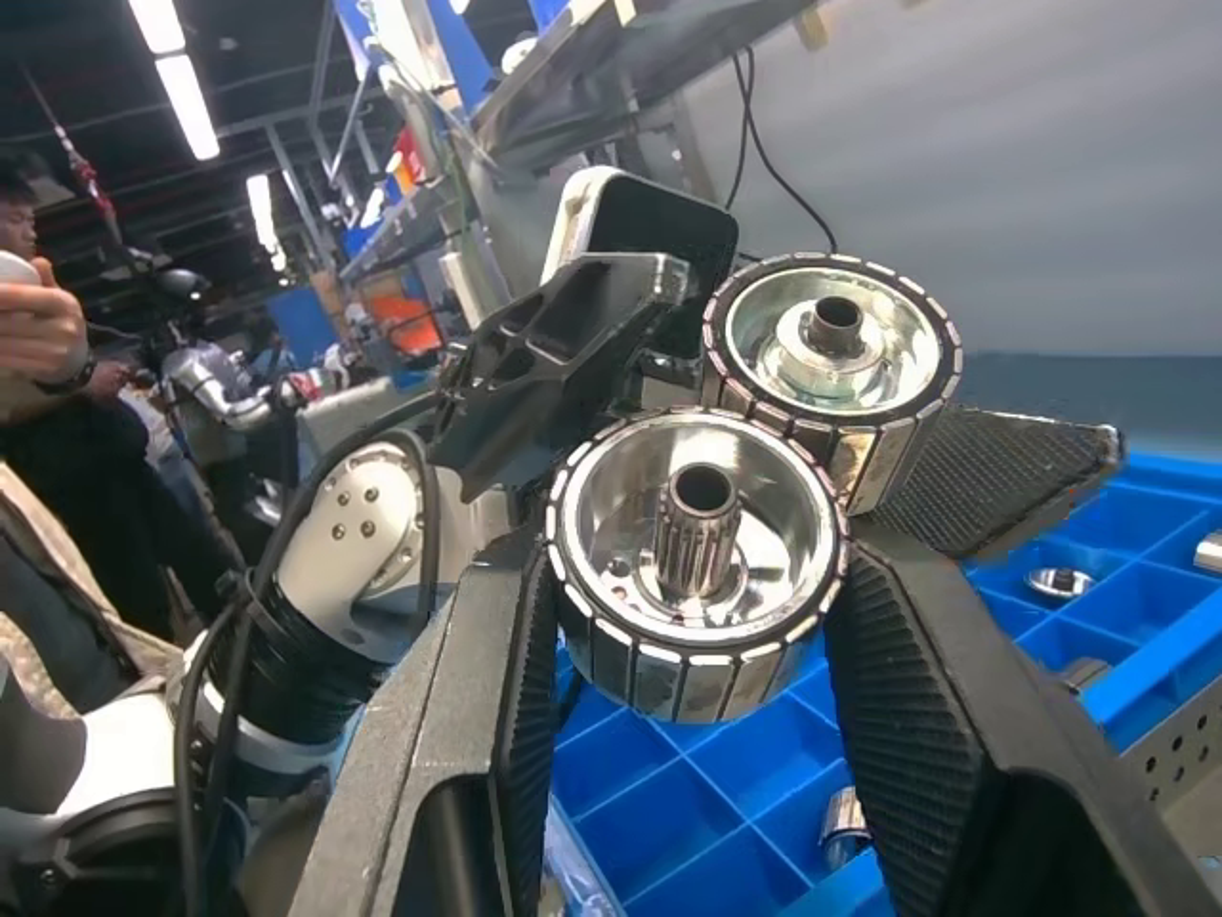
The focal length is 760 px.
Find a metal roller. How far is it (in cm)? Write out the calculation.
Pixel: (699, 556)
Endpoints: (696, 409), (696, 721)
Size in pixels = 721 - 409 = 312 px
Physical size ≈ 3.6 cm
Depth = focal length · physical size / size in pixels = 760 · 3.6 / 312 = 8.8 cm
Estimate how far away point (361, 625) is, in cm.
24.0
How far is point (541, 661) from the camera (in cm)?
7.6
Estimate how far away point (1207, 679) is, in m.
0.274
